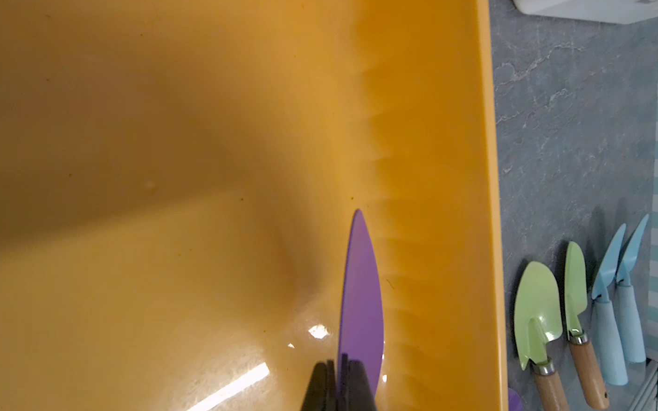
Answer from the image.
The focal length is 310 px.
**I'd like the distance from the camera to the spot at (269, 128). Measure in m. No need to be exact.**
0.15 m, roughly.

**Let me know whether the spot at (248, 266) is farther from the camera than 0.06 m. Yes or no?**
yes

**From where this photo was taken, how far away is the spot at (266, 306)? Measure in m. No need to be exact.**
I'd estimate 0.16 m.

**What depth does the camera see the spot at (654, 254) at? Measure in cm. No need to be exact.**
Somewhere near 58 cm.

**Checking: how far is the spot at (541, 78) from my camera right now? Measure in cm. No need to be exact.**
Depth: 28 cm.

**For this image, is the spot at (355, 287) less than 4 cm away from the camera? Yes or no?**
no

